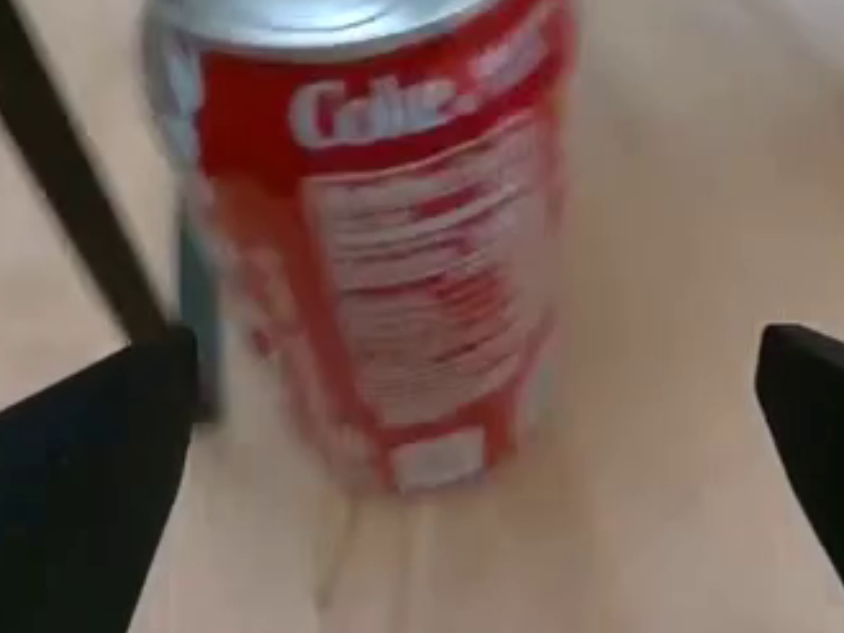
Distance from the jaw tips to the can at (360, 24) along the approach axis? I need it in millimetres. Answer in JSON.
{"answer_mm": 6}

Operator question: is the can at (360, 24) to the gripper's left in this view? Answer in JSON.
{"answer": true}

